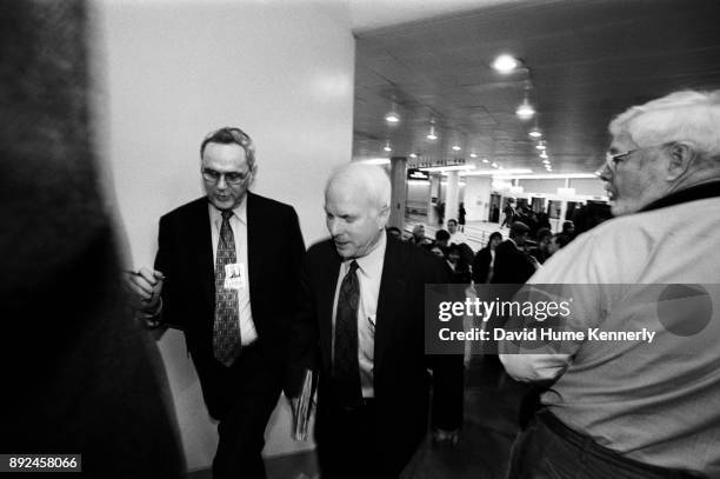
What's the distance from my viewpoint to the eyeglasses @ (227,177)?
1241 millimeters.
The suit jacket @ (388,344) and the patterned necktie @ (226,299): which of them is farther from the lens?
The patterned necktie.
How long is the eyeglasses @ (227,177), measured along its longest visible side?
131 millimeters.
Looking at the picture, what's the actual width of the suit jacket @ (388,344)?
530 millimeters.
